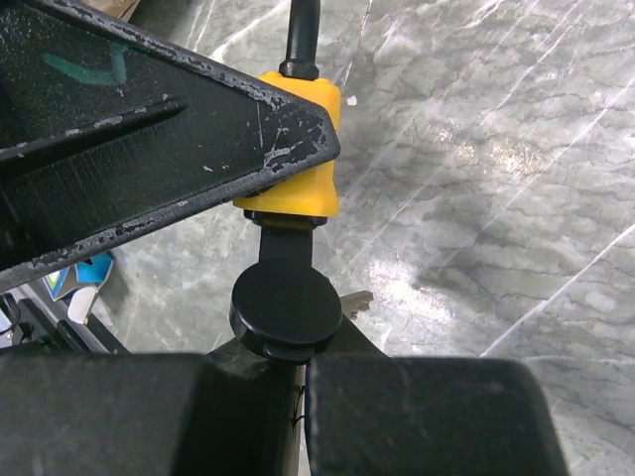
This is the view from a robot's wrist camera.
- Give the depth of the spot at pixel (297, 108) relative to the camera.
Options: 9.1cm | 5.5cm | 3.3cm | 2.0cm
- 9.1cm
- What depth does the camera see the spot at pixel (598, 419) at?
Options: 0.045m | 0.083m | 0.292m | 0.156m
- 0.156m
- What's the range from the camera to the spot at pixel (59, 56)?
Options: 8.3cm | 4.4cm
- 8.3cm
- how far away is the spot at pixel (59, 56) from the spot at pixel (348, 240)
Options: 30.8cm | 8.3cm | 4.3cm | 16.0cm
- 16.0cm
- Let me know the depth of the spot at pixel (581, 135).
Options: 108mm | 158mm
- 158mm
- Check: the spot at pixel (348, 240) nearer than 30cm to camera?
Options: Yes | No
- Yes
